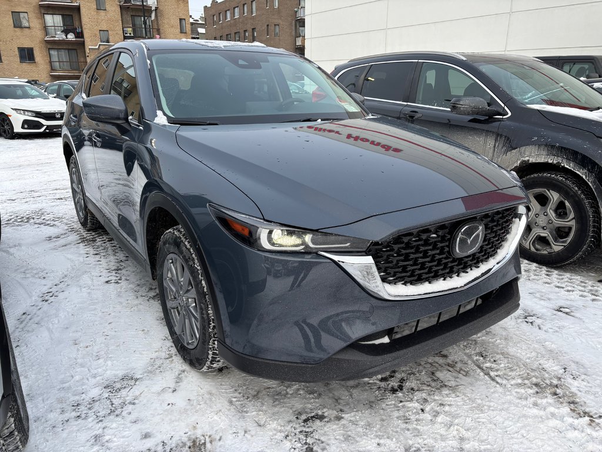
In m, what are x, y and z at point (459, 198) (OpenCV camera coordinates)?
(0.68, -0.12, 1.92)

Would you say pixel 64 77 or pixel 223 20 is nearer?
pixel 64 77

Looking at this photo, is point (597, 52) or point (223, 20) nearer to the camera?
point (597, 52)

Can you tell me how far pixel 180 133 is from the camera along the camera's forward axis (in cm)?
235

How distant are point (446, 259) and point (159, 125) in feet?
5.46

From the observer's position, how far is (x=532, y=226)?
12.1ft

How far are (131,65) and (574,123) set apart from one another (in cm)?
325

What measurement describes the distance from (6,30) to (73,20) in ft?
19.8

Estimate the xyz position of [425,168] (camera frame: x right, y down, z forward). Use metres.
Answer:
(0.58, -0.27, 2.10)

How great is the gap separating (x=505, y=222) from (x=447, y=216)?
53 centimetres

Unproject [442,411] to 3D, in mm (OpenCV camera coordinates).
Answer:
(662, 862, 2092)

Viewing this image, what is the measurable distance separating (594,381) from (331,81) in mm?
2645

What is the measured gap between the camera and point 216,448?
6.20ft

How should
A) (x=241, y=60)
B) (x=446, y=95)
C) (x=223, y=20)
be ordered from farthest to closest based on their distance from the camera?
(x=223, y=20) → (x=446, y=95) → (x=241, y=60)

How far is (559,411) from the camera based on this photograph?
2080 mm

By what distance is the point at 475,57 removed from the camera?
174 inches

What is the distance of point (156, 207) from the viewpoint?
2.34 meters

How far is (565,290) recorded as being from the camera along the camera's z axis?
10.7ft

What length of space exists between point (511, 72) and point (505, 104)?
0.61 m

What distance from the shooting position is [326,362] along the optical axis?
1.74 metres

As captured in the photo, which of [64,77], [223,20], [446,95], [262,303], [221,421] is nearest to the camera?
[262,303]

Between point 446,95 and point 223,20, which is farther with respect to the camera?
point 223,20

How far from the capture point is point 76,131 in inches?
157
